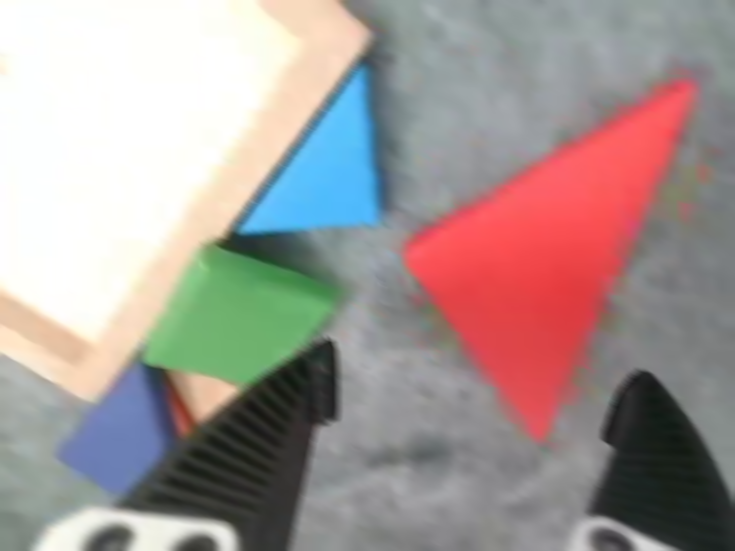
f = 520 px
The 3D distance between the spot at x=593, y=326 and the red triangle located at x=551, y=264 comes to 2.7 centimeters.
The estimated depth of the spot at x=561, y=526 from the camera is 17.6 centimeters.
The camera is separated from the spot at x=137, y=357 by 14.1 centimeters.
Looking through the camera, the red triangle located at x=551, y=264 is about 12.7 centimeters away.
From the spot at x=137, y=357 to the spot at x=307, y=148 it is 7.5 centimeters.
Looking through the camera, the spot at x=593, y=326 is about 14.0 centimeters away.
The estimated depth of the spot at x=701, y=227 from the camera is 12.6 centimeters.
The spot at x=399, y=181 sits 12.4 centimeters from the camera.
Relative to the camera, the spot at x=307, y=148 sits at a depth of 11.4 centimeters.
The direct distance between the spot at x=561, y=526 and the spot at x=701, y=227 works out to 10.9 centimeters.
